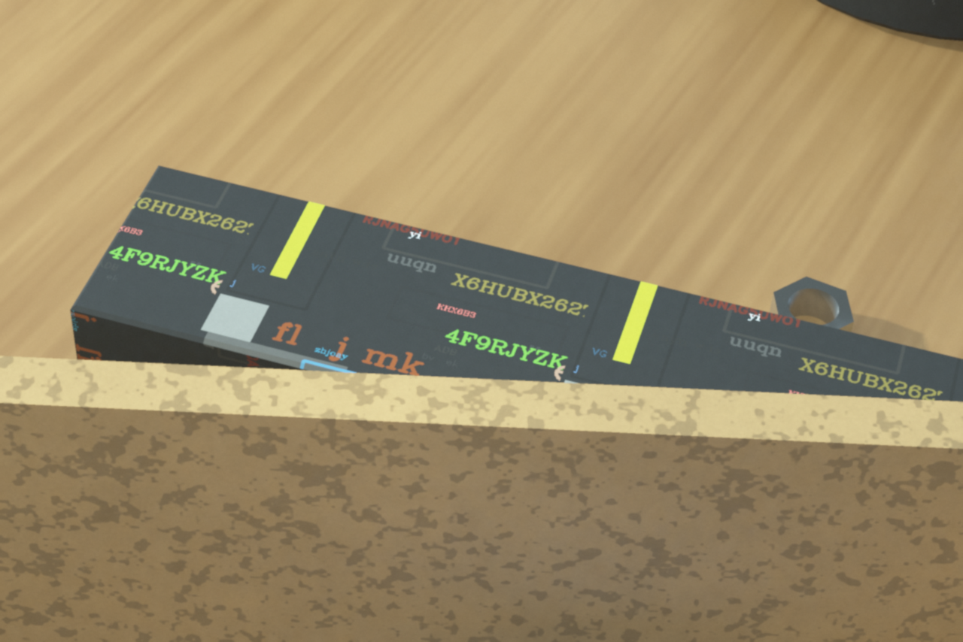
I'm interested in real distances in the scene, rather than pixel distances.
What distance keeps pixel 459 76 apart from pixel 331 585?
0.181 meters

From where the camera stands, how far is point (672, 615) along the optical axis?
1.285ft

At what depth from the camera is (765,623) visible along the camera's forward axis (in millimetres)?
393

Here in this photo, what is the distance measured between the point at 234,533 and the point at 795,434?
98mm

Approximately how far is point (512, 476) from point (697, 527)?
0.034 meters

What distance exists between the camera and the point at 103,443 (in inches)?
14.25

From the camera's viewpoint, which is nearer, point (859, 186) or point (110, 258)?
point (110, 258)

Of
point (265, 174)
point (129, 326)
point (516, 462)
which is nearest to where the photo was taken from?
point (516, 462)

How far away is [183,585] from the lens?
389 millimetres

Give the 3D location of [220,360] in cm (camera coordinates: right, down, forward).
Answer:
(-5.0, 0.8, 42.0)

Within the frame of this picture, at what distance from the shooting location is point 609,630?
0.396 metres

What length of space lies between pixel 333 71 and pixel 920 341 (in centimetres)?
15.7

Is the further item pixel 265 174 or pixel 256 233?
pixel 265 174

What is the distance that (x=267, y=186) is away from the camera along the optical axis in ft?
1.652

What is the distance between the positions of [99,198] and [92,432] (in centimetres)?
14.8

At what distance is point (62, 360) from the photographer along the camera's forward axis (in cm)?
36.2

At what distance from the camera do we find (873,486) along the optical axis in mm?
364

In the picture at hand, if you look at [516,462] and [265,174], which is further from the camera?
[265,174]

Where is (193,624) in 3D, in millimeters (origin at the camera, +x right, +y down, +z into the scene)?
(-52, 55, 398)

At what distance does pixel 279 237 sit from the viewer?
43.8 centimetres

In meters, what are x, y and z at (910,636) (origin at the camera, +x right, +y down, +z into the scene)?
(0.077, 0.057, 0.394)

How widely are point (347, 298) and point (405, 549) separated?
0.215ft

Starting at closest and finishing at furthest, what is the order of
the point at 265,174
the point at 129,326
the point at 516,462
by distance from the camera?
the point at 516,462
the point at 129,326
the point at 265,174
